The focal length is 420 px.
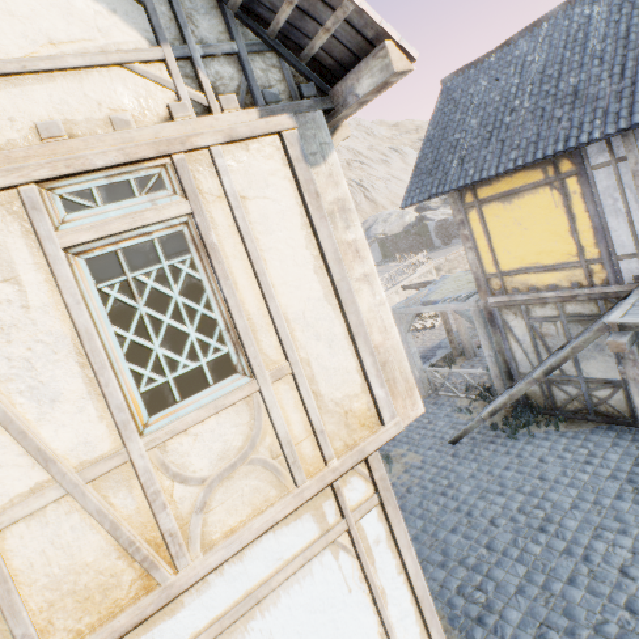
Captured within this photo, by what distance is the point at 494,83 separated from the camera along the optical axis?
10.0 meters

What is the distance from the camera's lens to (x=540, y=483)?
28.5 ft

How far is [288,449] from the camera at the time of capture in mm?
3402

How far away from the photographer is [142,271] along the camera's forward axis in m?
2.84

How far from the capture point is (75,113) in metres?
2.70

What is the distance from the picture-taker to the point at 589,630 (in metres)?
5.99

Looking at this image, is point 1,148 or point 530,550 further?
point 530,550

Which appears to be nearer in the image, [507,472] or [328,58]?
[328,58]

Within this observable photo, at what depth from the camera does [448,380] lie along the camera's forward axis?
14326mm

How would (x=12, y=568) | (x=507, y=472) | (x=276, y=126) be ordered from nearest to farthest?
1. (x=12, y=568)
2. (x=276, y=126)
3. (x=507, y=472)

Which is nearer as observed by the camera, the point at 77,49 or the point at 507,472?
the point at 77,49

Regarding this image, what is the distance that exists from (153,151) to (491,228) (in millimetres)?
8682

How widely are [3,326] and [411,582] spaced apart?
163 inches

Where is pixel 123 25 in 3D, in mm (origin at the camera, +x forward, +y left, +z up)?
(2858, 1461, 2193)

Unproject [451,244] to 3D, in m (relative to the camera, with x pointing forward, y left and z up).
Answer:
(45.81, -14.12, 8.35)

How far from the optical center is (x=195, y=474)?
3.05m

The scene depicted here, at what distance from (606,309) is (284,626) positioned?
8.32 m

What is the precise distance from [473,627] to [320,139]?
6936 mm

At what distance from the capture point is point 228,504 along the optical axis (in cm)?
318

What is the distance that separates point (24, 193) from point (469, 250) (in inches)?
383

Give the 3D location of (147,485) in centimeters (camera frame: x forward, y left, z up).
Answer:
(284, 116, -109)

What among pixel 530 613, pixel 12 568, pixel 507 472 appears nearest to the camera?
pixel 12 568

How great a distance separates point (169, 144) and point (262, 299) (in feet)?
4.42
